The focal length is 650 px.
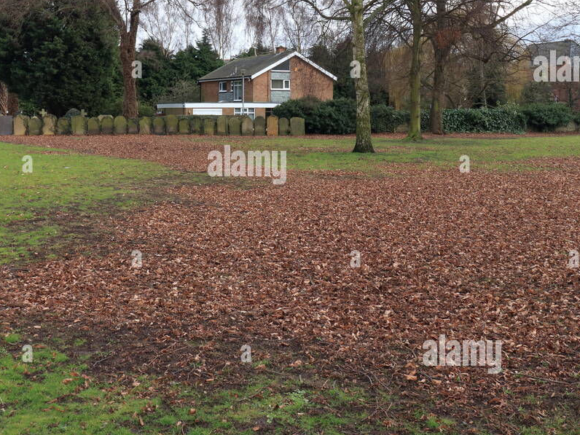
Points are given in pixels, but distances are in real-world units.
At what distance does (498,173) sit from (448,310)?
13697 mm

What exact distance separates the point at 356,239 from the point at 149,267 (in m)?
3.71

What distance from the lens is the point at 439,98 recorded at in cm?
4181

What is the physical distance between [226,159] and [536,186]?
10.9 metres

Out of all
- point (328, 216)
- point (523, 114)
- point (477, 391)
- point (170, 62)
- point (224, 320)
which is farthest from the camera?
point (170, 62)

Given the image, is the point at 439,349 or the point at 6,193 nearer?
the point at 439,349

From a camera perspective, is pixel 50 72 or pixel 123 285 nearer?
pixel 123 285

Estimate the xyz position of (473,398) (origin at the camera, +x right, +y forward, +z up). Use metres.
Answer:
(1.58, 5.72, -1.56)

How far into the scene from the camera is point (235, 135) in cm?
3989

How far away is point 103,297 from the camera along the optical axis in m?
8.09

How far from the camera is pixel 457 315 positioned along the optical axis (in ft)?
25.4

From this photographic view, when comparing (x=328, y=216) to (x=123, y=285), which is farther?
(x=328, y=216)

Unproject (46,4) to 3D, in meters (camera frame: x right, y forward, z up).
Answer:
(-15.77, 40.59, 13.81)

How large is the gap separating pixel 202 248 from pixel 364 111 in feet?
56.8

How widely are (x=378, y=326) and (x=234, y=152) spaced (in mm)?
19707

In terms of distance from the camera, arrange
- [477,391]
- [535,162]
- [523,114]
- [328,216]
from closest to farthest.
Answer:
[477,391], [328,216], [535,162], [523,114]

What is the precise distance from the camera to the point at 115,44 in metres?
43.3

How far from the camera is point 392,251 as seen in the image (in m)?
10.5

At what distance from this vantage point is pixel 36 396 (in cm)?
545

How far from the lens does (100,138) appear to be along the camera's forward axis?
112 feet

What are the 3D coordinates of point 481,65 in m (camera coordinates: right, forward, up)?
(14.46, 49.55, 11.53)

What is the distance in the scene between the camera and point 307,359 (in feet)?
21.3

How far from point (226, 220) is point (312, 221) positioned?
1675mm
